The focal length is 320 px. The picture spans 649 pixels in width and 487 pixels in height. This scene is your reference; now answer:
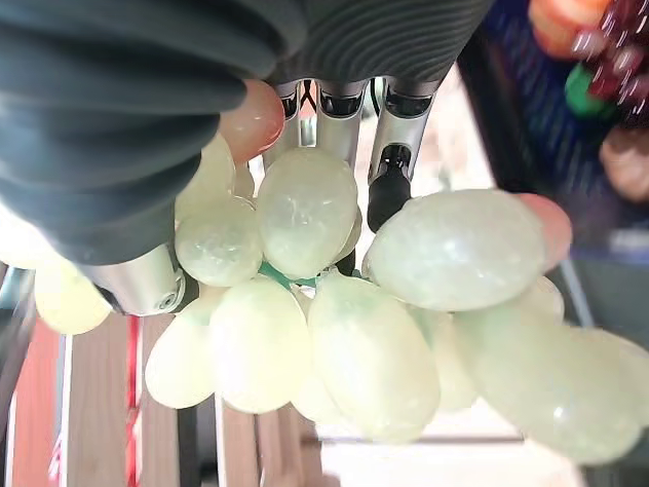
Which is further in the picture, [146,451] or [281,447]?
[281,447]

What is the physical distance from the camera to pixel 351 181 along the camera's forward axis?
8.3 centimetres

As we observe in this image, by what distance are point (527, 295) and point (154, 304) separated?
0.269ft

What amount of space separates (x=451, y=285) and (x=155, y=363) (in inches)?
2.96

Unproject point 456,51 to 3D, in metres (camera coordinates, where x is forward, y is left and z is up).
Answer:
(0.090, -0.034, 0.050)

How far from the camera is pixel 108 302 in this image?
0.232 feet

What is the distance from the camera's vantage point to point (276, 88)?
0.327ft

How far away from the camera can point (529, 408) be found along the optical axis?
2.39 inches

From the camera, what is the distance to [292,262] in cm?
8.0

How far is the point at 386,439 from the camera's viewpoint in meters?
0.07

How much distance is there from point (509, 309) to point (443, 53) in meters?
0.06

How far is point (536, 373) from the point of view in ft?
0.20

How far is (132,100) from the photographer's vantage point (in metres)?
0.04

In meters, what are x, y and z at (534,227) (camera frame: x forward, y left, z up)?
(0.067, -0.041, 0.003)

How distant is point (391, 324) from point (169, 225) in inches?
2.01

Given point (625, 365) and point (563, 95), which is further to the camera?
point (563, 95)

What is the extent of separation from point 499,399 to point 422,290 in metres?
0.03

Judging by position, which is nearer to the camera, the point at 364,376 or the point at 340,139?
the point at 364,376

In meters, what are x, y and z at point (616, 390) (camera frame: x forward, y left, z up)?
(0.057, -0.050, -0.025)

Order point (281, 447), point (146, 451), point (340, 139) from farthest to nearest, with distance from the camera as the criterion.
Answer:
point (281, 447)
point (146, 451)
point (340, 139)

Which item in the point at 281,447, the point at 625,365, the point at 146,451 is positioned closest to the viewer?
the point at 625,365

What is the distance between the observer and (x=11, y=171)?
40 millimetres
